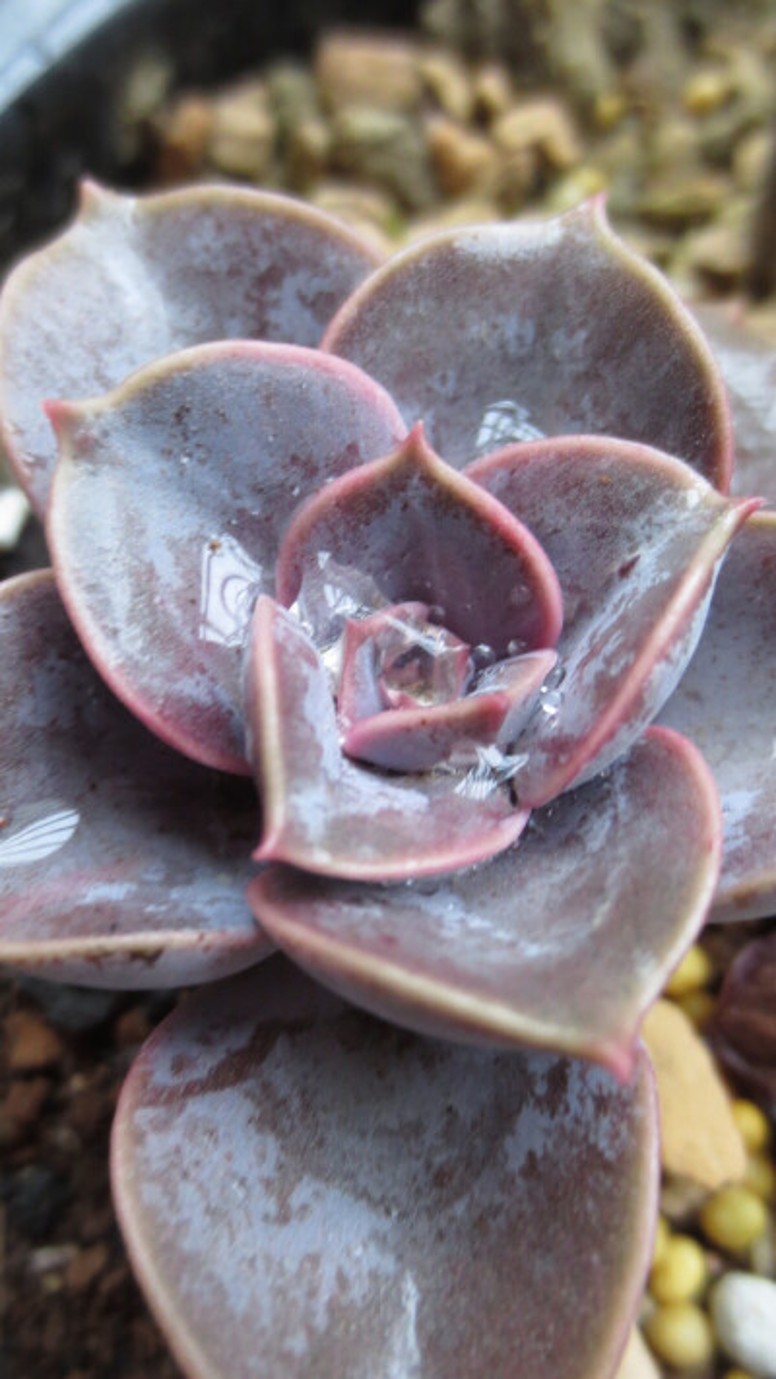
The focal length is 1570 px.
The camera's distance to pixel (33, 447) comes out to 12.6 cm.
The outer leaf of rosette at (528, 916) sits 10.7 cm from the camera.
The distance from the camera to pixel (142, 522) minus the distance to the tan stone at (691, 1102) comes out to -3.2 cm.
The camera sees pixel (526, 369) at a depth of 13.0 cm.
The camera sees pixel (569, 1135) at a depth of 11.2 cm.
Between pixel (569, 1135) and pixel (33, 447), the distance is 6.7 cm.
